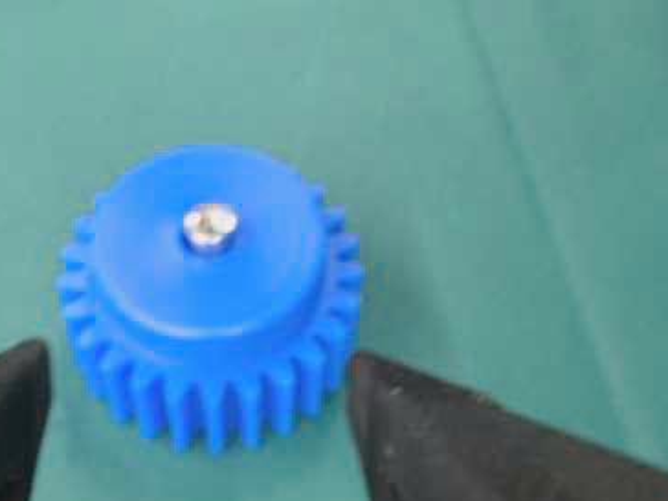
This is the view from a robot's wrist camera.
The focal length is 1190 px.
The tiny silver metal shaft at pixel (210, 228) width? 13 mm.
